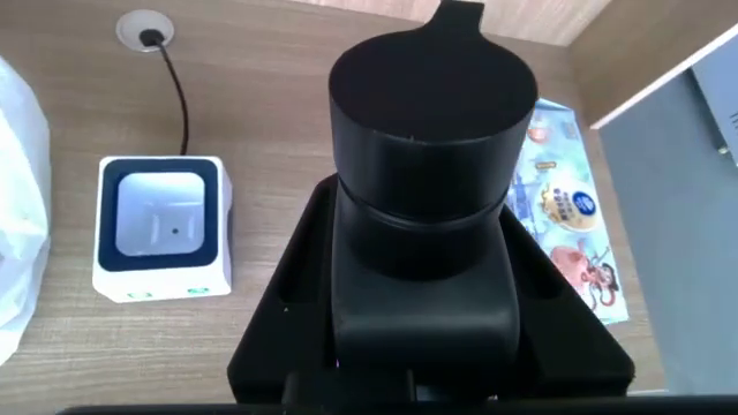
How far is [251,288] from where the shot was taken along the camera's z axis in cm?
35.6

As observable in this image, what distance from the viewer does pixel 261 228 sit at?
0.38 m

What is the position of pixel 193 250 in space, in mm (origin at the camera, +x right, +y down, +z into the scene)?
(-139, 35, 298)

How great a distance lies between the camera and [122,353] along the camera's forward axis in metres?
0.31

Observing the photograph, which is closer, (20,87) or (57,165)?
(20,87)

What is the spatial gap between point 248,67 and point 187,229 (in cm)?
22.9

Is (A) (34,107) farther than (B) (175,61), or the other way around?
(B) (175,61)

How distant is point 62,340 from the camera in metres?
0.31

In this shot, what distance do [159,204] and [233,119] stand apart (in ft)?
0.48

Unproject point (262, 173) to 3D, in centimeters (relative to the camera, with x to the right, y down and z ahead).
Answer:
(-11.2, -3.5, 39.9)

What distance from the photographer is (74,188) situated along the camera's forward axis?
35.2 centimetres

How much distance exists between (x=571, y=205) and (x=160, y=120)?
0.42 meters

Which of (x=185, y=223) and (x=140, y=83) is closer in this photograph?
(x=185, y=223)

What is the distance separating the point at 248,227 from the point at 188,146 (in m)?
0.11

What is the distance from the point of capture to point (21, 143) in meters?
0.27

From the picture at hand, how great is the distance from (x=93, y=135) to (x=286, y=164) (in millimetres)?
191

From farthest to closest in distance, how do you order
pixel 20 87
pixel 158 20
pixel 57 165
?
pixel 158 20 > pixel 57 165 > pixel 20 87

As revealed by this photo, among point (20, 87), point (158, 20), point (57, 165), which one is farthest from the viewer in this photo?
point (158, 20)

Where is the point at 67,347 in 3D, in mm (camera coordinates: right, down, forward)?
(-248, 117, 307)

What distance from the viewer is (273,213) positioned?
386 mm

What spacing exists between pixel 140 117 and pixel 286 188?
170 mm

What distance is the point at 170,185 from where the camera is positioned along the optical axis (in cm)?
30.6

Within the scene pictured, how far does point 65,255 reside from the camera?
0.33 metres
